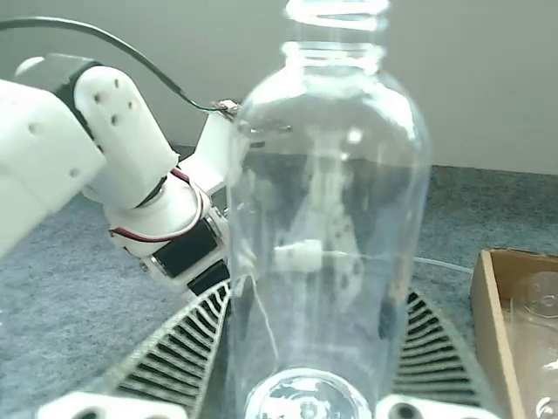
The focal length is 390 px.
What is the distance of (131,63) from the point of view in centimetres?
47.3

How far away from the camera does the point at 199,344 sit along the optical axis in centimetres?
13.3

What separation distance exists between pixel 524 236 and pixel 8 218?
0.369m

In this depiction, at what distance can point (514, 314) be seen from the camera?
0.874ft

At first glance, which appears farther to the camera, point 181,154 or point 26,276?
point 181,154

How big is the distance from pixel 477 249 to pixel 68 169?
0.311 m

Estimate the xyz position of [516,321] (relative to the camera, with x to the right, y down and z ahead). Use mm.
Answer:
(151, 74, 262)

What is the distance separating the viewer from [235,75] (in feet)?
1.492

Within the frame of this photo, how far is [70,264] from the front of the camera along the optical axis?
325mm

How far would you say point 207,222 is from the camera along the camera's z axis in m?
0.208

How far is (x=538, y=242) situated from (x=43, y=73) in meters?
0.368

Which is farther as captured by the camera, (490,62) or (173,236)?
(490,62)

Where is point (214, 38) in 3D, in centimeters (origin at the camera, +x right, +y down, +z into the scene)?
(-8.4, -18.9, 43.6)

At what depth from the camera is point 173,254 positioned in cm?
20.3

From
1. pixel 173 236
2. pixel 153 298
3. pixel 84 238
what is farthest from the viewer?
pixel 84 238

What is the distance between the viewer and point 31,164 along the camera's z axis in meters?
0.123

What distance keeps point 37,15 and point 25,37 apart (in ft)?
0.130

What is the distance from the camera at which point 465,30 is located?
0.378 m

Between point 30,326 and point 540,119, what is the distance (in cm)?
48.9

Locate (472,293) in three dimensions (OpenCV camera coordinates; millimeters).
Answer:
(131, 60, 284)

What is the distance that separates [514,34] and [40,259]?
470mm

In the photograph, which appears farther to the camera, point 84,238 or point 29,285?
point 84,238

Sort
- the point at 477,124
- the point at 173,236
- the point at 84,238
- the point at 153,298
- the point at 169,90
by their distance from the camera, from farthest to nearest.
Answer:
the point at 169,90, the point at 477,124, the point at 84,238, the point at 153,298, the point at 173,236
